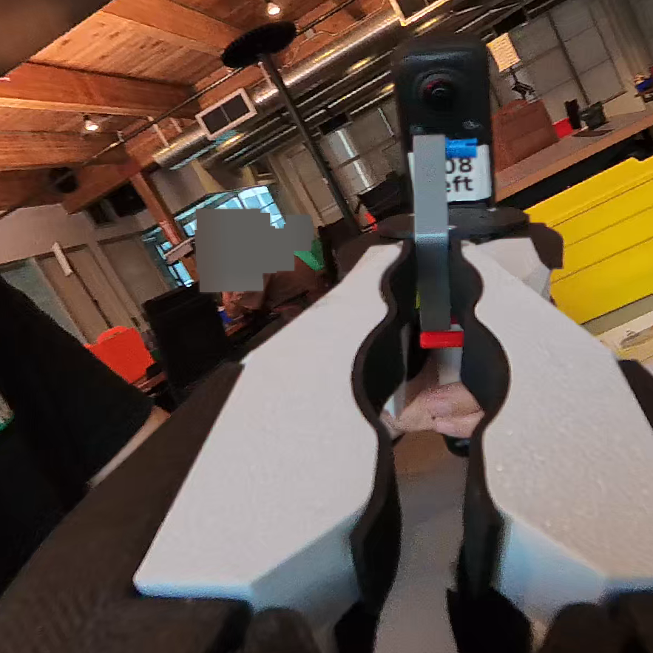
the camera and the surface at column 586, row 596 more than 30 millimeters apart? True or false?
True.
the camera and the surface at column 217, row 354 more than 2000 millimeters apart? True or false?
True.
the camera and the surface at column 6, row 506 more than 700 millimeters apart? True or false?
False.
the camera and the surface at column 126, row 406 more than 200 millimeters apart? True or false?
True.
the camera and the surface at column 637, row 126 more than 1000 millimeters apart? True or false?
True.
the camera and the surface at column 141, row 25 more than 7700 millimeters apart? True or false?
False.
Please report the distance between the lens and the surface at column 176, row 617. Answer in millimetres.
The surface at column 176, row 617 sits about 67 millimeters away.
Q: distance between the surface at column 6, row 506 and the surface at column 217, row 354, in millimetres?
Just about 2562 millimeters.
